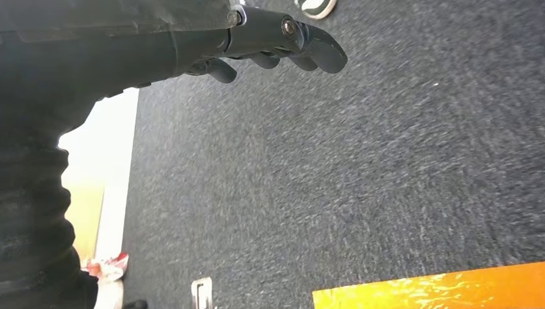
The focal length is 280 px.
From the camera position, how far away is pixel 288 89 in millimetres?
736

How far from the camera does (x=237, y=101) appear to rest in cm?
88.1

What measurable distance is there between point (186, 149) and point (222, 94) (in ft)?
0.80

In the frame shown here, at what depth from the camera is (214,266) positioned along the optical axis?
2.522 ft

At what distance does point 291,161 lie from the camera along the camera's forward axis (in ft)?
2.20

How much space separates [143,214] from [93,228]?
0.39 metres

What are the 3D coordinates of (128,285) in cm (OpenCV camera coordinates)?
(-56.4, 51.2, 108.9)

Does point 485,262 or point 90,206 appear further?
point 90,206

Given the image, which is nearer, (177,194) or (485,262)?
(485,262)

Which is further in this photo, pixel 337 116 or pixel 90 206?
pixel 90 206

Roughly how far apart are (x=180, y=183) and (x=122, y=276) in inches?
21.80

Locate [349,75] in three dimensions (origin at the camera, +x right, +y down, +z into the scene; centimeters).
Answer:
(16.9, -17.1, 61.7)

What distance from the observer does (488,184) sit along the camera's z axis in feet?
1.33

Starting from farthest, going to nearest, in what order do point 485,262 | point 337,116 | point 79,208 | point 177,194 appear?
point 79,208
point 177,194
point 337,116
point 485,262

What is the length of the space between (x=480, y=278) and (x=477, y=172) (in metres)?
0.15

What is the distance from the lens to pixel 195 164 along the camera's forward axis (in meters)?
0.96

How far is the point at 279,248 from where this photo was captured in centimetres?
63.1

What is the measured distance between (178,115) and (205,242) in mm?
550

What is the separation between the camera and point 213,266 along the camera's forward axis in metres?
0.77

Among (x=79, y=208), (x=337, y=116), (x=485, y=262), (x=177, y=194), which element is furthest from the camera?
(x=79, y=208)

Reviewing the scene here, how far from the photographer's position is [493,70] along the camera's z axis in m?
0.44

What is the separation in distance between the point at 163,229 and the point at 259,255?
1.614 ft

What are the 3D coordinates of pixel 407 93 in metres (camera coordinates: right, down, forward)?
(0.249, -0.112, 0.520)
